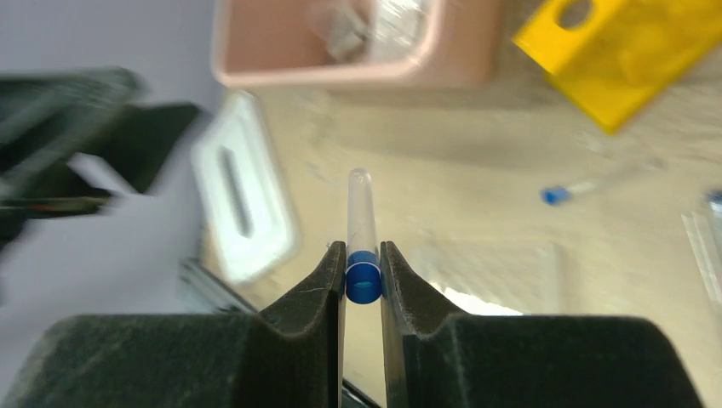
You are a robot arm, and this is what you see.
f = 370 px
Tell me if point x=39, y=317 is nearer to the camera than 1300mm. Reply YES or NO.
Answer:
YES
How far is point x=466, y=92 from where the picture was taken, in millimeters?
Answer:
approx. 377mm
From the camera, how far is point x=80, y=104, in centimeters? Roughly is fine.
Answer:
approx. 18cm
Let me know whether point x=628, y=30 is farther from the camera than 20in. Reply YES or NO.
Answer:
NO
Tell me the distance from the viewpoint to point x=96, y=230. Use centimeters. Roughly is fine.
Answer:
approx. 65cm
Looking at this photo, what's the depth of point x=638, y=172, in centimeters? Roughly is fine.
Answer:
approx. 29cm
